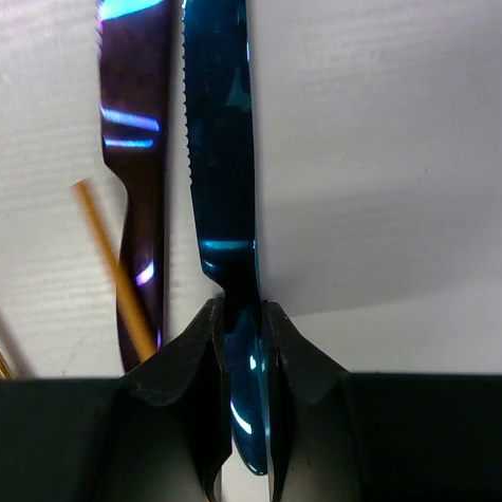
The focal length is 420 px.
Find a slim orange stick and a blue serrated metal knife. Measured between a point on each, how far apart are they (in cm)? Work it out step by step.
Slim orange stick: pixel (127, 301), depth ≈ 14.3 cm
Blue serrated metal knife: pixel (217, 36), depth ≈ 10.9 cm
Difference in the image plane ≈ 8.1 cm
Depth difference = 14.3 - 10.9 = 3.4 cm
Total distance = sqrt(difference in the image plane^2 + depth difference^2) = sqrt(8.1^2 + 3.4^2) = 8.8 cm
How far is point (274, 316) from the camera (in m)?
0.121
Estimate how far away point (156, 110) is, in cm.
11.8
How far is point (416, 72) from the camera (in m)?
0.114
